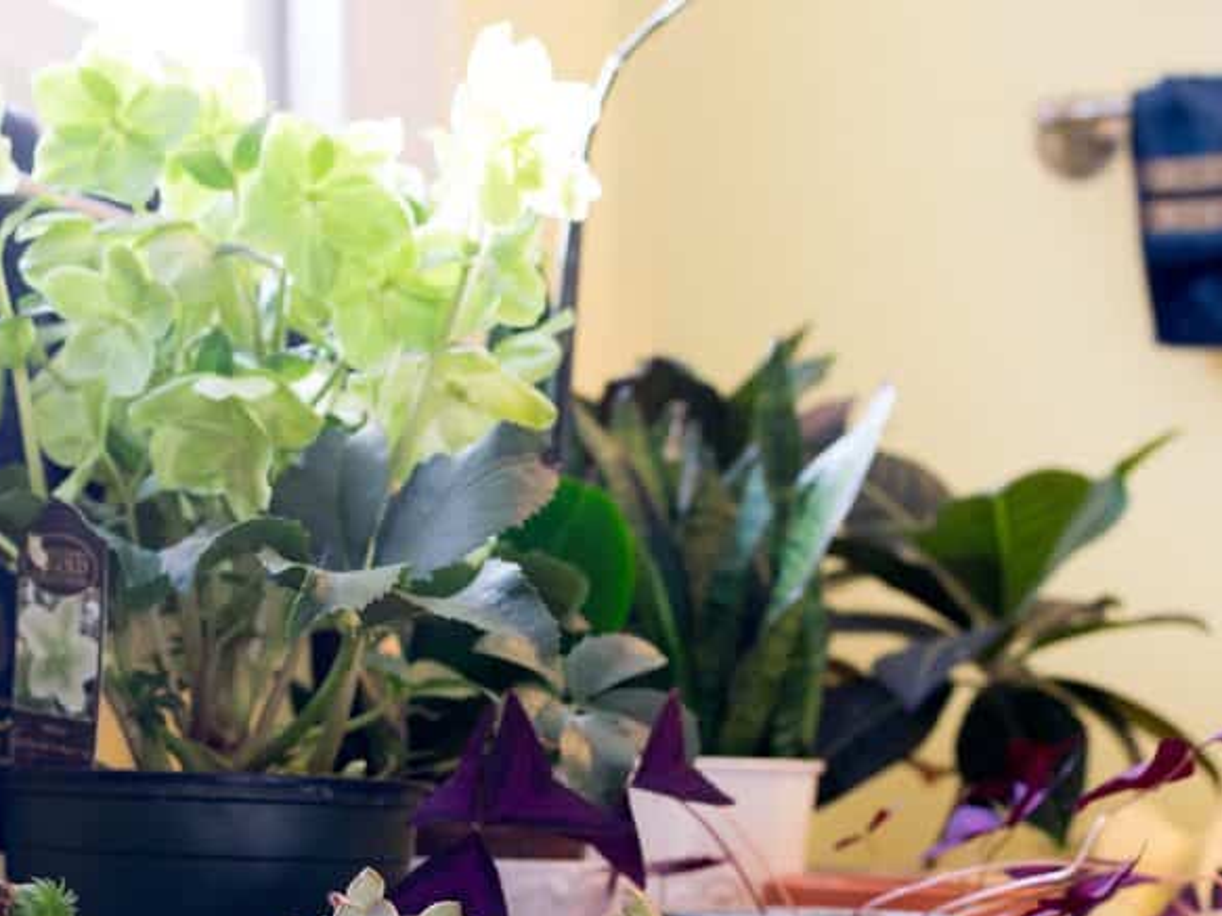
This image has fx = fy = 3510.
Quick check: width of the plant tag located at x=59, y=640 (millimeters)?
Around 29 millimeters.
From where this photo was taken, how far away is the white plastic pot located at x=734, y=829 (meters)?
Around 1.410 meters.
